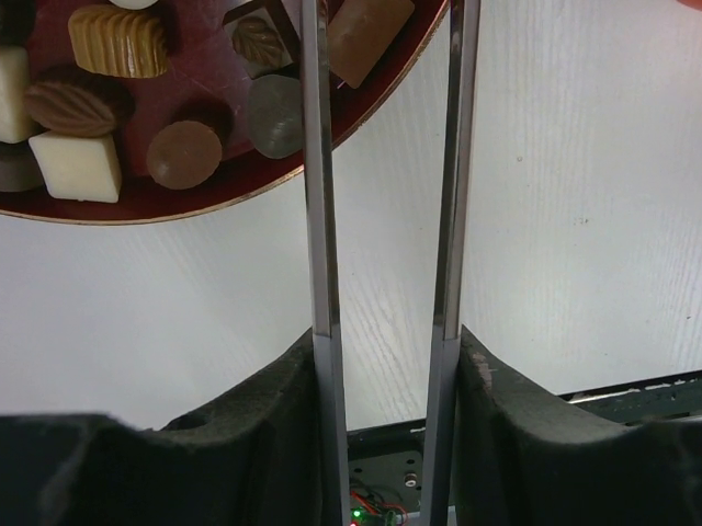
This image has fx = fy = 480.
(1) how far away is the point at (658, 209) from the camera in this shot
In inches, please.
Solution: 9.0
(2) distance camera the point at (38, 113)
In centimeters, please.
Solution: 18.9
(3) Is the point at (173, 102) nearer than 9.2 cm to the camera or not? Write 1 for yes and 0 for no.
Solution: 0
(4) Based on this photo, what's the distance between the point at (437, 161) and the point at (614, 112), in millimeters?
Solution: 82
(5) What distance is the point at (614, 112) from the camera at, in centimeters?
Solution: 20.0
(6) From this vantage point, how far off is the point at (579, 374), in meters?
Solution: 0.305
